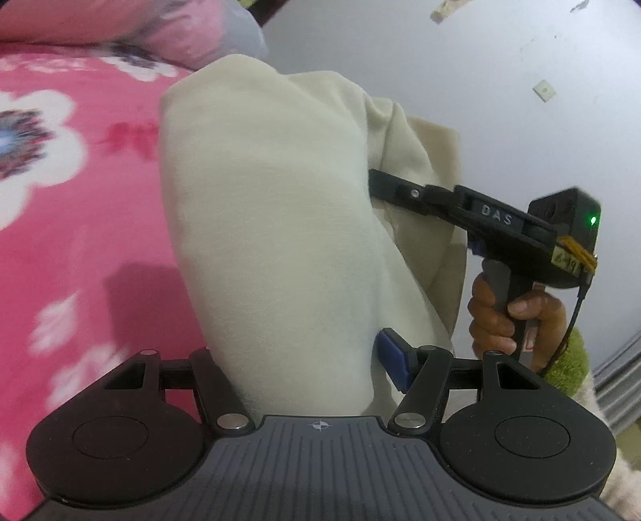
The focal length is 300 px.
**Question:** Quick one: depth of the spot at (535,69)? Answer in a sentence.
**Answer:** It's roughly 85.7 cm from the lens.

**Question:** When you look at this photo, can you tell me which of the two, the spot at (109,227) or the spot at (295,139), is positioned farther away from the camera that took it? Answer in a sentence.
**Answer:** My answer is the spot at (109,227).

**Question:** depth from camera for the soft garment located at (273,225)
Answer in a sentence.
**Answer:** The depth is 10.2 cm.

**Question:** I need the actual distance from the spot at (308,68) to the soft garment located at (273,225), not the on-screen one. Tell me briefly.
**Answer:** Just about 158.3 cm.

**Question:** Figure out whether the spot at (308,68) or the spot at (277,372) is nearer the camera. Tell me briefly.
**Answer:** The spot at (277,372), it seems.

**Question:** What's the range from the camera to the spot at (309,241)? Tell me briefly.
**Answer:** About 10.6 cm from the camera.

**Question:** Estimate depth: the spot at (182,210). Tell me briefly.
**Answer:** Roughly 9.6 cm.

